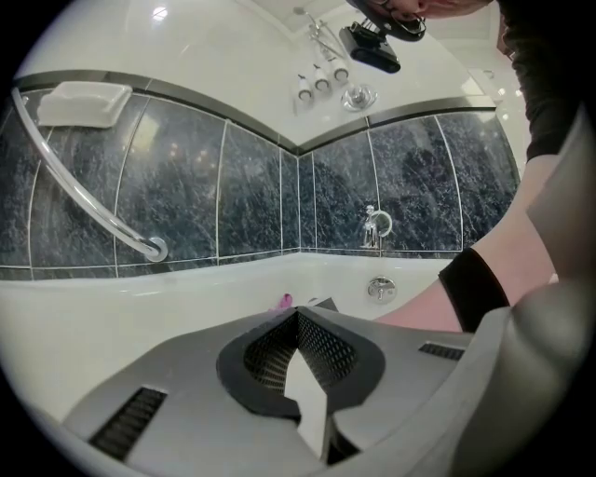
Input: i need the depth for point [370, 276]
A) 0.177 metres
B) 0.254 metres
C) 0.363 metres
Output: C
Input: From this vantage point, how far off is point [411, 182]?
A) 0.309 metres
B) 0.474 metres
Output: A
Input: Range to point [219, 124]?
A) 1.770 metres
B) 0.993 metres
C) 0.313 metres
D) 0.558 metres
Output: C
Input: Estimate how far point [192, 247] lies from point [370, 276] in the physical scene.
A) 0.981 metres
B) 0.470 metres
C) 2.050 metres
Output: B
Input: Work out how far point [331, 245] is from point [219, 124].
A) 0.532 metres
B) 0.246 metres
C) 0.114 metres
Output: A
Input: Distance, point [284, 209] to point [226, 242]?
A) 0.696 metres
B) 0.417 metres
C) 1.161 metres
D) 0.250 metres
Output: D
